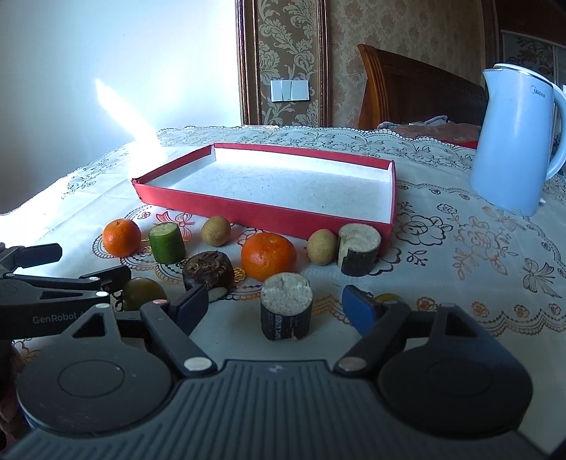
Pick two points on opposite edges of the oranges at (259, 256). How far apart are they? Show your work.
Actual size: about 4.3 cm
Opposite edges: (241, 263), (293, 245)
Apparent size = sqrt((293 - 241)^2 + (263 - 245)^2) = 55 px
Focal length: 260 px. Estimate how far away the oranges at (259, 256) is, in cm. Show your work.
Distance from the camera = focal length * actual size / apparent size = 260 * 4.3 / 55 = 20.3 cm
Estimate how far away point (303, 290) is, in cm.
16.3
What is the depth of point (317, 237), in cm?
21.8
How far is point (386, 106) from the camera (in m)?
1.118
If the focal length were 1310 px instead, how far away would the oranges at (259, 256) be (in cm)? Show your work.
Distance from the camera = focal length * actual size / apparent size = 1310 * 4.3 / 55 = 102.4 cm
